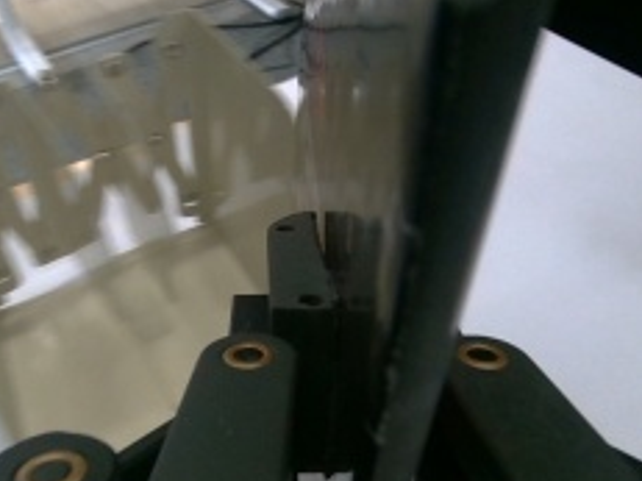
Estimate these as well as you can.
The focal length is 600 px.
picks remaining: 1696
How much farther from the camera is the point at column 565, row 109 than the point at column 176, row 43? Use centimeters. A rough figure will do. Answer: 25 cm
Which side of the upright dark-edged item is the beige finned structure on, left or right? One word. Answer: Left
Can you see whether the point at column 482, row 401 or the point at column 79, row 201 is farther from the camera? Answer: the point at column 79, row 201
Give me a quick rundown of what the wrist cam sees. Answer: Black gripper parts with brass-coloured rings fill the bottom of the view, and a blurry, shiny clear item with a dark edge stands upright close to the camera. On the left there's a beige structure with a row of slanted, fin-like pieces, with some cables behind it. A plain white surface takes up the right side.
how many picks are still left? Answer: 1696 picks
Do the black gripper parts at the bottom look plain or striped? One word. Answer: Plain
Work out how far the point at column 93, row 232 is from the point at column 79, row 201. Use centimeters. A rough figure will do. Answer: 3 cm
